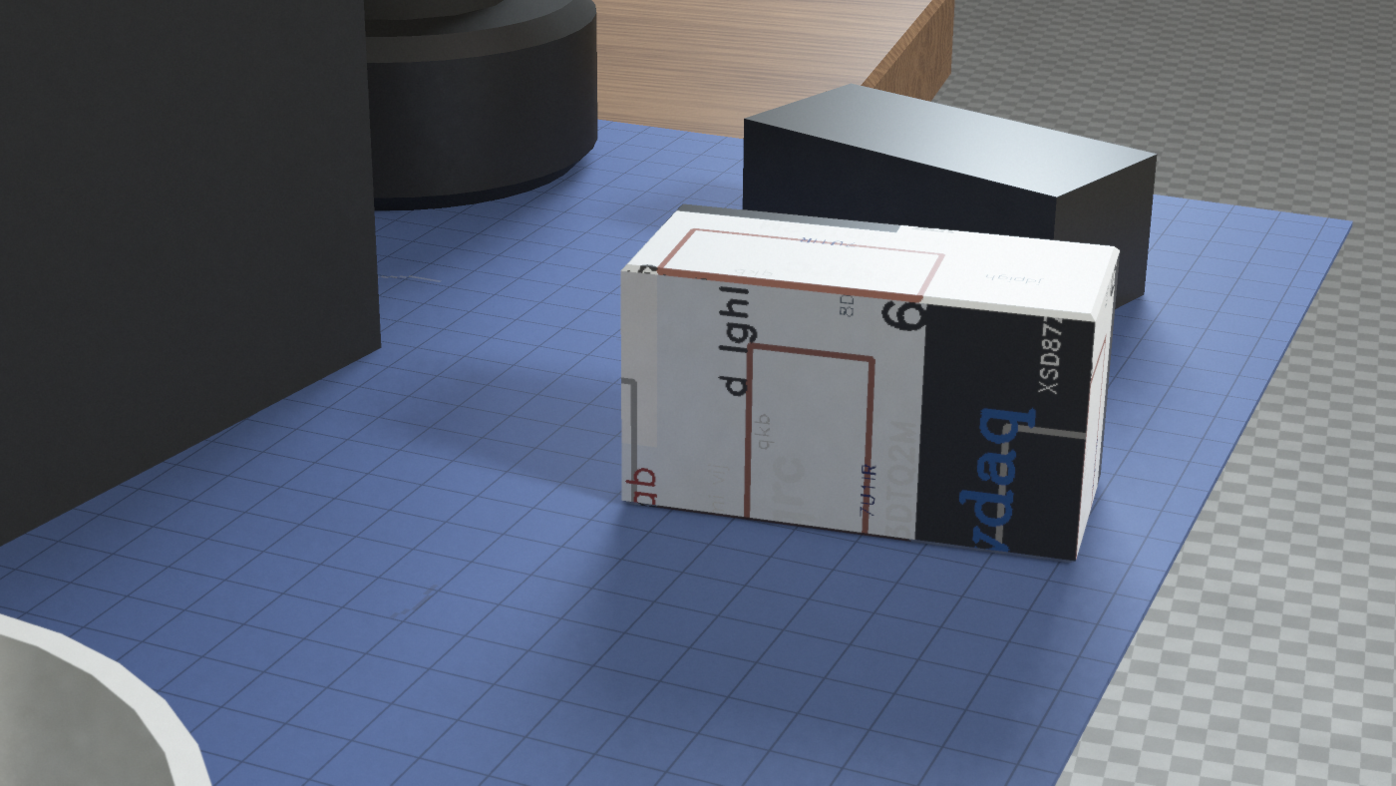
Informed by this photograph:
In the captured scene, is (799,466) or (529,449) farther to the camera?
(529,449)

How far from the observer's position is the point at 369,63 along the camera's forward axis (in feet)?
1.420

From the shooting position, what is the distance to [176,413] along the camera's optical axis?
342 mm

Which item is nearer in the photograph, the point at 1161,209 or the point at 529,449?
the point at 529,449

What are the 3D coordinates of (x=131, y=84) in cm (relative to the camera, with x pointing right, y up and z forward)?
(-7.9, 4.3, 31.9)

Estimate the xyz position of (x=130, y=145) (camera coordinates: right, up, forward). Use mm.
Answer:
(-80, 35, 321)

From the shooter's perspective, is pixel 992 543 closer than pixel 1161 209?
Yes

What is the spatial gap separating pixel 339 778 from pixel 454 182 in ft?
0.662

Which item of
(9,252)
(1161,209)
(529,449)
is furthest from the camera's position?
(1161,209)

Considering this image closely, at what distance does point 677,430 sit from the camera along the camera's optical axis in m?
0.321

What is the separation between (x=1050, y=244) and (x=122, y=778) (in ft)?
0.530

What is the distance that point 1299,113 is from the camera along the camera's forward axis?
10.439ft

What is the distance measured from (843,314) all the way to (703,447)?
3.0 centimetres

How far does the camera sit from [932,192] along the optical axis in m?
0.393

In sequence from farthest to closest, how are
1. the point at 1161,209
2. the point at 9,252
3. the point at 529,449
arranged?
the point at 1161,209, the point at 529,449, the point at 9,252

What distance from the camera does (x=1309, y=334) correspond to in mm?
2414

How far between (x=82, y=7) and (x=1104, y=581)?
0.159 m

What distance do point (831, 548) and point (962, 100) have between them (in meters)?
2.966

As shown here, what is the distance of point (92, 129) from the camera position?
31.4cm

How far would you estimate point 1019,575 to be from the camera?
310 mm

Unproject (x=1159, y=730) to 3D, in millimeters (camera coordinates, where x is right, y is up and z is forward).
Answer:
(342, -250, 1684)

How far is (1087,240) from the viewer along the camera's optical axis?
388 mm
